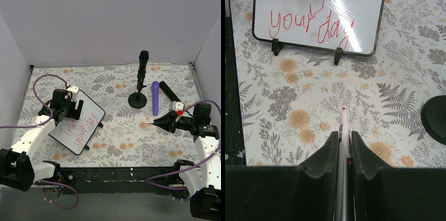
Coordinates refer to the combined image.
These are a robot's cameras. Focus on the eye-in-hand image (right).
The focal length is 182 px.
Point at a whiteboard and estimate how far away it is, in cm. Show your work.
Location: (361, 27)
Edge pixels: (252, 32), (378, 32)
Apparent span = 378 - 252 = 126 px
Actual span ~ 29.9 cm
Distance from the camera = focal length * actual span / apparent span = 182 * 29.9 / 126 = 43.2 cm
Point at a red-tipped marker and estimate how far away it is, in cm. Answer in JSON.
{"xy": [343, 120], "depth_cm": 17.0}
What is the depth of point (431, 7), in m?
0.576
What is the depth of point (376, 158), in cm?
9.0
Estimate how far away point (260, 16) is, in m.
0.420
